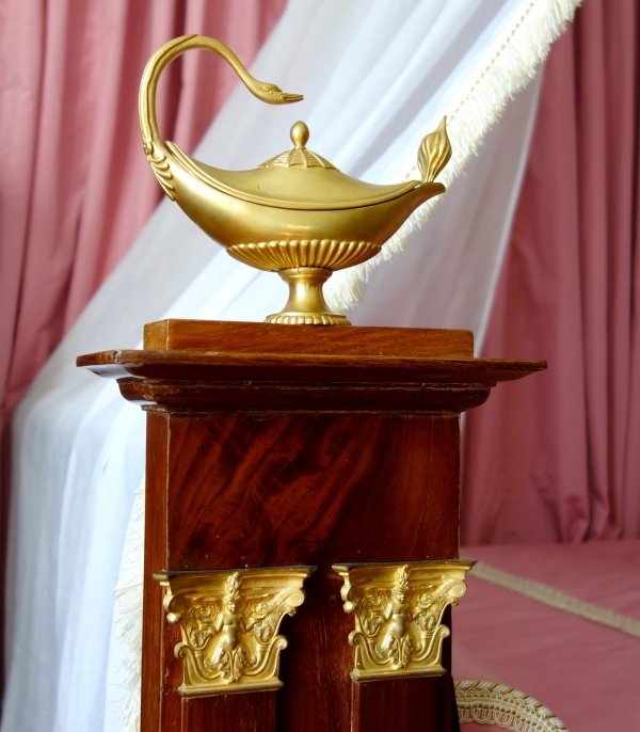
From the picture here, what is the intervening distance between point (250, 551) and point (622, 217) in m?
1.85

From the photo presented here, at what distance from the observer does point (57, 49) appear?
1685 mm

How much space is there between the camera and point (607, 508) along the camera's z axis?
2.09 metres

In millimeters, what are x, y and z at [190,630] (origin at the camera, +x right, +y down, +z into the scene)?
(-82, 167, 522)

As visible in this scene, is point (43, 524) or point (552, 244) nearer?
point (43, 524)

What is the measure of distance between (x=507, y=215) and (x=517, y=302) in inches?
35.1

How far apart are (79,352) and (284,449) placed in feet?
3.46

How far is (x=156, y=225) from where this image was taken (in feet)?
4.91

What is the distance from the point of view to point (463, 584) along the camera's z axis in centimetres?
58

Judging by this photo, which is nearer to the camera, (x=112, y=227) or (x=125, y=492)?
(x=125, y=492)

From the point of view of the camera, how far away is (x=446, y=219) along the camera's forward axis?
1166 mm

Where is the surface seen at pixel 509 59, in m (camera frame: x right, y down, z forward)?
(0.20, -0.32, 0.87)

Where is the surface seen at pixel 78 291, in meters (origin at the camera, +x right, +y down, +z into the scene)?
(-0.50, -0.15, 1.72)

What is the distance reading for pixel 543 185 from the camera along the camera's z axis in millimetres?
2090

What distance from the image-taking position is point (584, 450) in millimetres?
2082

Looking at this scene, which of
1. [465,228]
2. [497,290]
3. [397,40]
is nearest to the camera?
[397,40]

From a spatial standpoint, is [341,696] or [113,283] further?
[113,283]

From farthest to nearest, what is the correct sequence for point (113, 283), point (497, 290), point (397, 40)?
point (497, 290)
point (113, 283)
point (397, 40)

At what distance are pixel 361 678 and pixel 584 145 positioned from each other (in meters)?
1.86

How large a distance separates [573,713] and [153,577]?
0.63m

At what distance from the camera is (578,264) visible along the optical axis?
2.08 meters

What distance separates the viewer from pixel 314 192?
587 millimetres

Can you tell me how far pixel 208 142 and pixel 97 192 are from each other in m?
0.39
